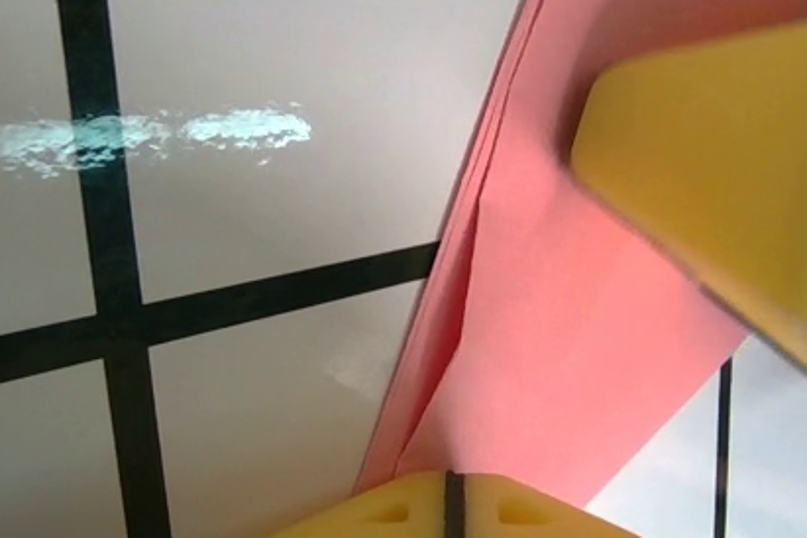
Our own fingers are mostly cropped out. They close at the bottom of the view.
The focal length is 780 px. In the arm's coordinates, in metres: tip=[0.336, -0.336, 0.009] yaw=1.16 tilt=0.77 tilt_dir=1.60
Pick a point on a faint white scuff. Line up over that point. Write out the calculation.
Faint white scuff: pixel (46, 148)
Spot straight below the gripper: (436, 503)
Offset right in the picture ≈ -0.041 m
Offset up in the picture ≈ 0.045 m
Picture right, in the arm's axes = (cos(yaw), sin(yaw)) = (cos(1.16), sin(1.16)) = (0.399, 0.917)
Picture up, in the arm's axes = (-sin(yaw), cos(yaw)) = (-0.917, 0.399)
Move = offset right × picture right + offset up × picture up = -0.041 × (0.399, 0.917) + 0.045 × (-0.917, 0.399) = (-0.058, -0.020) m
Goal = tip + move = (0.336, -0.336) + (-0.058, -0.020) = (0.278, -0.356) m
Distance to move = √((-0.058)² + (-0.020)²) = 0.061 m
Lined up already (within 0.02 m)? 0.061 ≥ 0.02, so no
